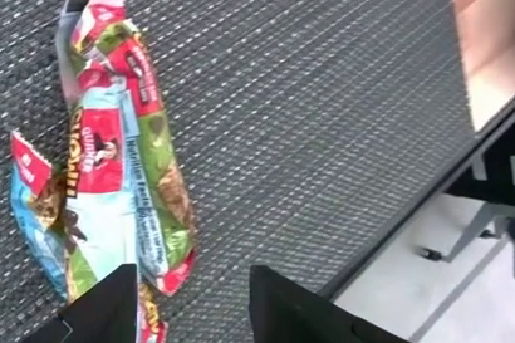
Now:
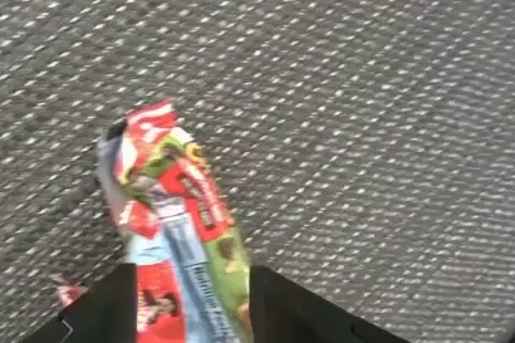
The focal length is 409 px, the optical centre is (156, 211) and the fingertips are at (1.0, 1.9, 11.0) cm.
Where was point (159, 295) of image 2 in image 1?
[106, 139]
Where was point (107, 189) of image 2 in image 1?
[61, 61]
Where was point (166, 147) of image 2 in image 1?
[118, 27]
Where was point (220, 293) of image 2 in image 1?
[146, 165]
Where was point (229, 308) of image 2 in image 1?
[151, 179]
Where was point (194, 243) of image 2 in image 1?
[130, 117]
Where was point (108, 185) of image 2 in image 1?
[63, 57]
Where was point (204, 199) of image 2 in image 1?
[144, 78]
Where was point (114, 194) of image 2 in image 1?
[66, 67]
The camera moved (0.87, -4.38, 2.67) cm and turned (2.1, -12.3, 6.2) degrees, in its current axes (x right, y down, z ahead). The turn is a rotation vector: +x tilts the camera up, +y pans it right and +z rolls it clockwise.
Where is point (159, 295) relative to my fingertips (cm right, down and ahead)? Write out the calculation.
In image 1: (106, 139)
Lens distortion: small
Without the rotation = (106, 139) rotated by (-2.1, 12.3, -6.2) degrees = (187, 156)
Parallax in y = 156 − 295 = -139 px
Pixels from centre = 156 − 211 = -55 px
Depth = (focal length × move down − pixels from centre × move ahead) ÷ parallax = (409 × (-4.38) − (-55) × 2.67) ÷ (-139) = (-1791.42 − (-146.85)) ÷ (-139) = -1644.57 ÷ (-139) = 11.8 cm
Right of the camera = (x − centre x) × depth ÷ focal length = (159 − 156) × 11.8 ÷ 409 = 0.1 cm
Down from the camera = (y − centre y) × depth ÷ focal length = (295 − 211) × 11.8 ÷ 409 = 2.4 cm
From the fingertips = (right, down, depth) − fingertips = (0.1, 2.4, 11.8) − (1.0, 1.9, 11.0) = (-0.9, 0.5, 0.8) cm
Is that point where the fingertips would close? maybe
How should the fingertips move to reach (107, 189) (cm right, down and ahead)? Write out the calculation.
In image 1: (61, 61)
Lens distortion: small
Without the rotation = (61, 61) rotated by (-2.1, 12.3, -6.2) degrees = (137, 88)
Parallax in y = 88 − 189 = -101 px
Pixels from centre = 88 − 211 = -123 px
Depth = (focal length × move down − pixels from centre × move ahead) ÷ parallax = (409 × (-4.38) − (-123) × 2.67) ÷ (-101) = (-1791.42 − (-328.41)) ÷ (-101) = -1463.01 ÷ (-101) = 14.5 cm
Right of the camera = (x − centre x) × depth ÷ focal length = (107 − 156) × 14.5 ÷ 409 = -1.7 cm
Down from the camera = (y − centre y) × depth ÷ focal length = (189 − 211) × 14.5 ÷ 409 = -0.8 cm
From the fingertips = (right, down, depth) − fingertips = (-1.7, -0.8, 14.5) − (1.0, 1.9, 11.0) = (-2.7, -2.7, 3.5) cm
Is that point where the fingertips would close? no
